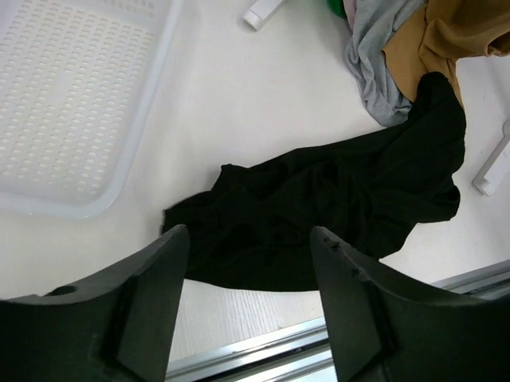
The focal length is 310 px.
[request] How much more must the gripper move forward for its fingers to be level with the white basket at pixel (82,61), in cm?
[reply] 32.0 centimetres
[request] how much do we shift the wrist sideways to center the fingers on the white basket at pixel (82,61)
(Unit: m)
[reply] left 0.234 metres
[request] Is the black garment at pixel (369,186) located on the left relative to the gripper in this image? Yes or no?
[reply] no
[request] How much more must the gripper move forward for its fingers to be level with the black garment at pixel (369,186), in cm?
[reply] 21.4 centimetres
